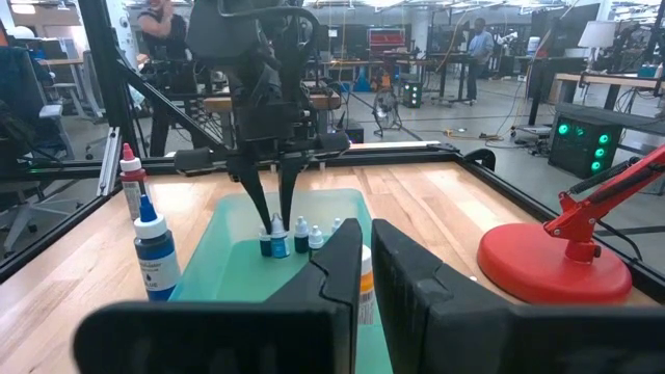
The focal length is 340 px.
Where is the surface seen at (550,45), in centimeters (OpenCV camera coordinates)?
(247.0, -162.1, 378.4)

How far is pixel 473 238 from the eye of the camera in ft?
1.540

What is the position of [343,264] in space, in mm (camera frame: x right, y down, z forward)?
(2, 17, 75)

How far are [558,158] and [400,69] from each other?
2.108 meters

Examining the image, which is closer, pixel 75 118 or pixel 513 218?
pixel 513 218

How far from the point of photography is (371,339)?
304 millimetres

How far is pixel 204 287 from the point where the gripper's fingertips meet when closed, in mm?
280

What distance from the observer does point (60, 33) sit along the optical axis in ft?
11.717

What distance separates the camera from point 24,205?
87.75 inches

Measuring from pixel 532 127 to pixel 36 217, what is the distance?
4827 millimetres

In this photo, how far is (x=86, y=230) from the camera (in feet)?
1.665

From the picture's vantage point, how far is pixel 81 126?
371.0cm

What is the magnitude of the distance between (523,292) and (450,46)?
4.547 m

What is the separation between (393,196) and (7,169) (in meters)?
0.892

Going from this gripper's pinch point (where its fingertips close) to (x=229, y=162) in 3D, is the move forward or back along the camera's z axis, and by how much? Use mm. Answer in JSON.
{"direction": "forward", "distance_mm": 239}

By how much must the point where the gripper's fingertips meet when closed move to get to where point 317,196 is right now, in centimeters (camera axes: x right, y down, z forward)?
(-3.2, -0.6, 35.5)

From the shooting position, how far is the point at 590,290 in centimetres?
32.8

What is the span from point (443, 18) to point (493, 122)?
4.734 ft

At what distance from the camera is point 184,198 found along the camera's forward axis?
612 millimetres

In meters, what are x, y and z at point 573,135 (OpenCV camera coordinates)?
(2.388, -0.520, 3.313)

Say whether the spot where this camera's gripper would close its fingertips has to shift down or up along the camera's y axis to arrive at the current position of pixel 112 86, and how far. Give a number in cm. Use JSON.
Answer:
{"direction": "up", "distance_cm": 22.0}

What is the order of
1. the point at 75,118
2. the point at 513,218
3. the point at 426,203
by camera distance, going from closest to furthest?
the point at 513,218 < the point at 426,203 < the point at 75,118

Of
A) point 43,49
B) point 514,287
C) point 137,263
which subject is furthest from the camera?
point 43,49

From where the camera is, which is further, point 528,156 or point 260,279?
point 528,156

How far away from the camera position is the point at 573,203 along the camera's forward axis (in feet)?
1.174

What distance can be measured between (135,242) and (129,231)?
25.7 centimetres
